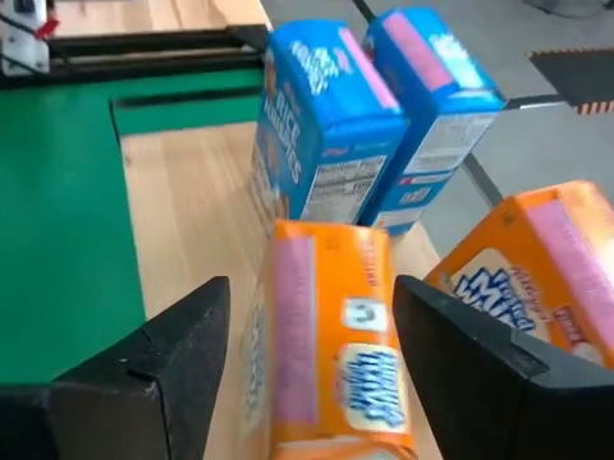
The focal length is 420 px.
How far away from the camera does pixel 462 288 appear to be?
201mm

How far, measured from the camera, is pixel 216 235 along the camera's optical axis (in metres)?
0.270

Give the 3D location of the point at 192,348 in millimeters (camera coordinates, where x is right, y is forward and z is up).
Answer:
(-20, 72, -21)

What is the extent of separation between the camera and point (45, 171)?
43.2 centimetres

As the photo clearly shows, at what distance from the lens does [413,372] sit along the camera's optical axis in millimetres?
96

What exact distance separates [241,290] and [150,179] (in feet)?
0.337

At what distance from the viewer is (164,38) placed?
564 mm

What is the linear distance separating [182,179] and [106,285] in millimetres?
167

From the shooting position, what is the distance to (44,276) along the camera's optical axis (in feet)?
1.230

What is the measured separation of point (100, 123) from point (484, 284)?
0.463 meters

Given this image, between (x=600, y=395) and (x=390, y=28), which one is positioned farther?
(x=390, y=28)

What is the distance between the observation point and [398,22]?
0.701 feet

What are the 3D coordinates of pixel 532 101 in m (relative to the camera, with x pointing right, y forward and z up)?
(1.156, 2.187, 0.661)

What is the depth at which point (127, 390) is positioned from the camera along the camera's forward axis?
0.054 meters

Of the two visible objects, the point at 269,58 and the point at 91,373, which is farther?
the point at 269,58

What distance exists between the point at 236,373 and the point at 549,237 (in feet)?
0.545

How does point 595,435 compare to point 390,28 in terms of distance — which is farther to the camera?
point 390,28

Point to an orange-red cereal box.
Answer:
[324, 339]
